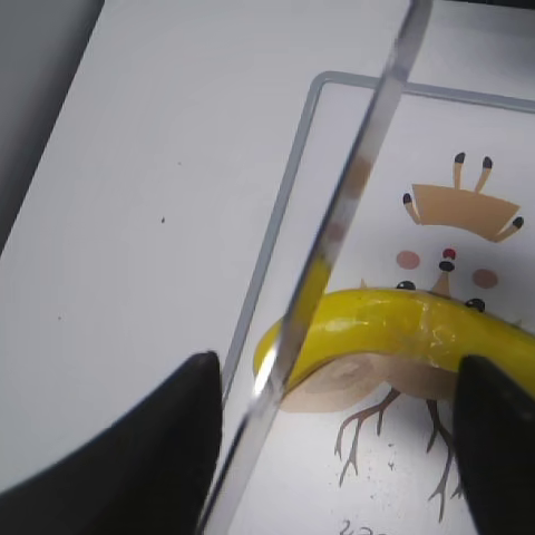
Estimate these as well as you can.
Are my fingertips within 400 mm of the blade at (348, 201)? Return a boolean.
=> true
